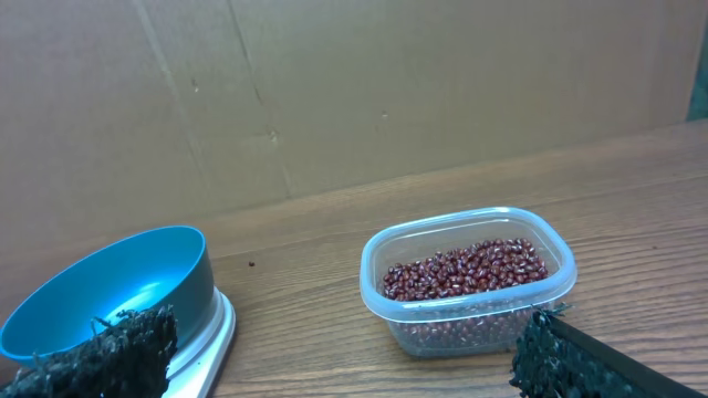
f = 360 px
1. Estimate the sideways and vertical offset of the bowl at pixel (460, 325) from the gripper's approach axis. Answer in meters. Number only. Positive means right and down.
(+0.077, +0.117)
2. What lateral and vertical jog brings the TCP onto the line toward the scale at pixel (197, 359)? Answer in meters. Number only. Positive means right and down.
(-0.136, +0.189)
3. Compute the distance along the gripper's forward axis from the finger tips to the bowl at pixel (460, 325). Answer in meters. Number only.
0.123
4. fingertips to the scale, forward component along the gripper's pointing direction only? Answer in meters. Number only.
0.154
